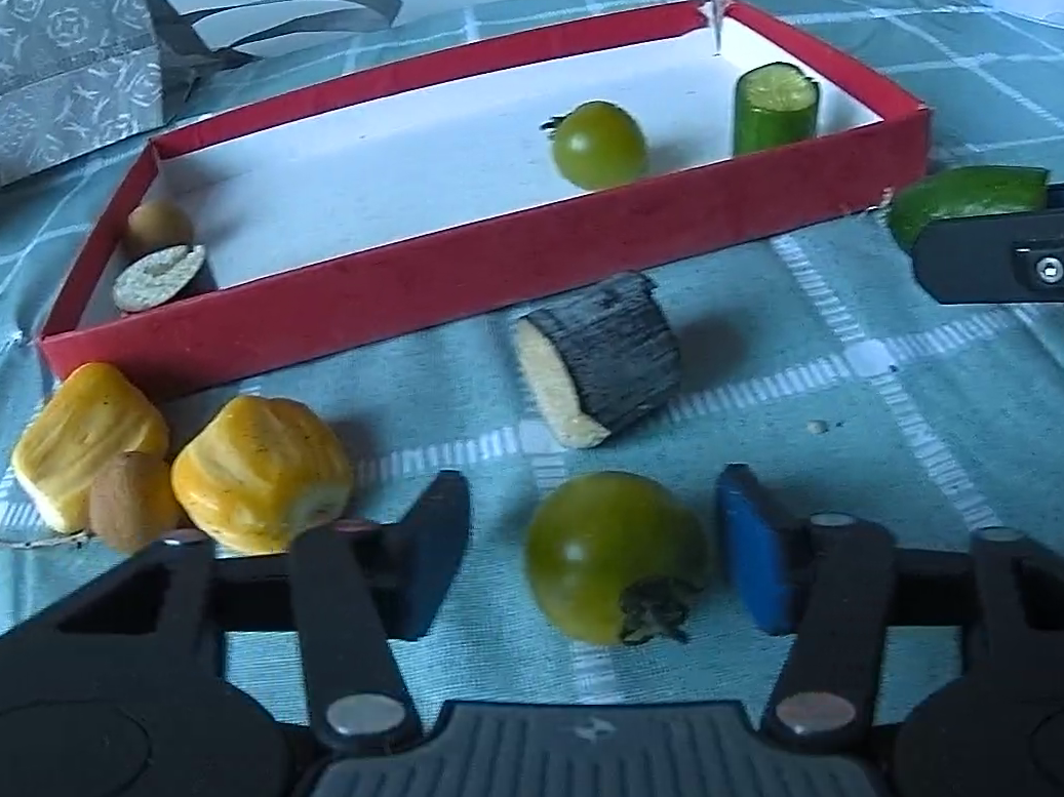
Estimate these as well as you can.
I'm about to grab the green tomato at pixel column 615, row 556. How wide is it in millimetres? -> Approximately 33 millimeters.
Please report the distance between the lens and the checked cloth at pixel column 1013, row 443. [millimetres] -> Approximately 168 millimeters.
